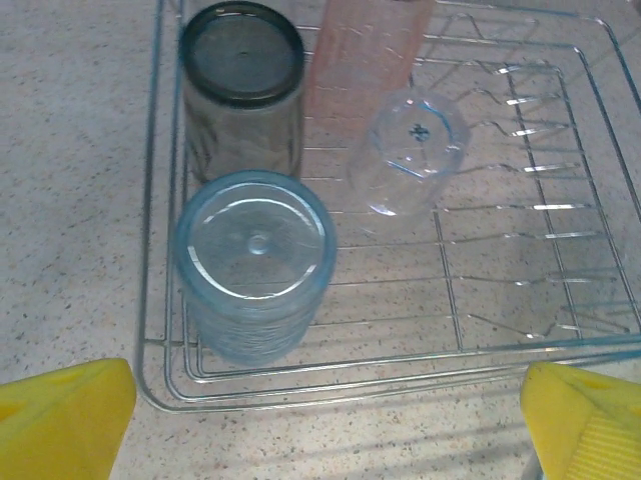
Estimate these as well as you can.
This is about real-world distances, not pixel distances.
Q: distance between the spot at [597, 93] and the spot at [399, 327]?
roughly 0.368 metres

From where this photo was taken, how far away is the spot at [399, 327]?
roughly 0.322 metres

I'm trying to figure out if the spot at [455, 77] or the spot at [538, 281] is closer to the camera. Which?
the spot at [538, 281]

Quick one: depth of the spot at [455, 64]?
roughly 0.422 metres

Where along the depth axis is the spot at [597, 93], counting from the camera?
roughly 0.441 metres

